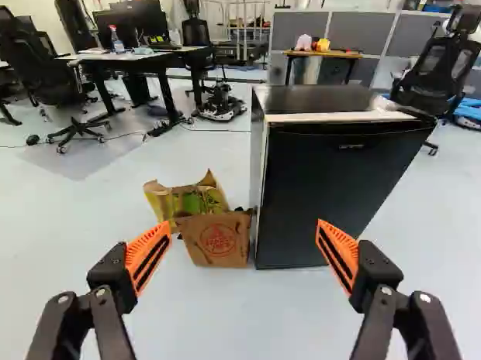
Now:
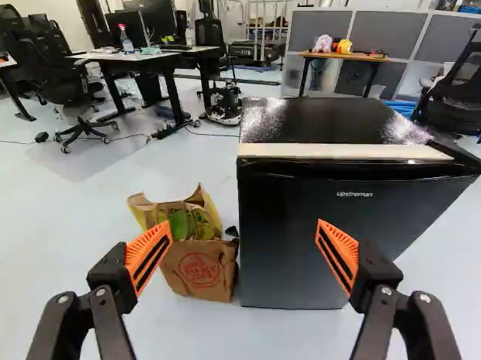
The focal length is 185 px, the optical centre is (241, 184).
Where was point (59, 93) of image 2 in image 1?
[53, 93]
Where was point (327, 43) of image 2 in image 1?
[308, 42]
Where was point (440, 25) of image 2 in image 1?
[406, 23]
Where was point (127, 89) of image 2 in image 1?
[113, 90]
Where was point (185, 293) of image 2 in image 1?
[205, 263]
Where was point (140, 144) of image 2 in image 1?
[138, 142]
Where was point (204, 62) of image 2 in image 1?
[195, 61]
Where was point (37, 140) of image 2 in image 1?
[28, 143]
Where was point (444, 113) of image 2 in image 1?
[414, 100]
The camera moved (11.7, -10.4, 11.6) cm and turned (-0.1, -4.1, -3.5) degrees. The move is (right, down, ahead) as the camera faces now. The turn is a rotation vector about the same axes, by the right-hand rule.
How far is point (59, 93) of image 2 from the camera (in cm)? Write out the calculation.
In image 1: (53, 93)
Lens distortion: too large to triangulate
Depth by eye ~ 161.4 cm
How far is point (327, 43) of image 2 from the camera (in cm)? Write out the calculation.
In image 1: (308, 42)
Lens distortion: small
With the camera's turn undone = (308, 42) rotated by (0.1, 4.1, 3.5) degrees = (332, 42)
Disparity in x = 332 - 327 = 5 px, too small to triangulate
Depth by eye ~ 225.6 cm
